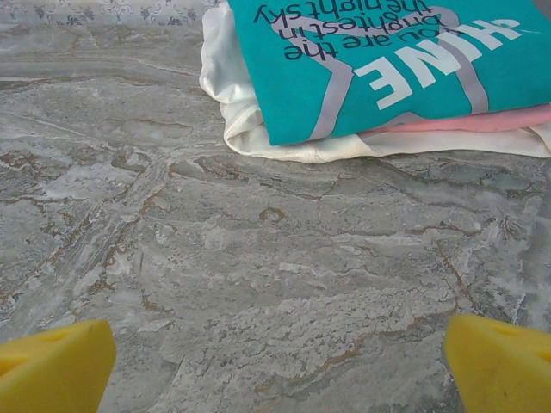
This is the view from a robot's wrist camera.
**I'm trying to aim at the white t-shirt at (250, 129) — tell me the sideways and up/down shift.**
1.9 cm to the left and 2.2 cm up, then it's aligned.

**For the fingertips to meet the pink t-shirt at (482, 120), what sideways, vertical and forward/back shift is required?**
14.4 cm to the right, 2.7 cm up and 16.8 cm forward to reach the pink t-shirt at (482, 120).

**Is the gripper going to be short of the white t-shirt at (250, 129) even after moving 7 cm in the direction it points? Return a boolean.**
True

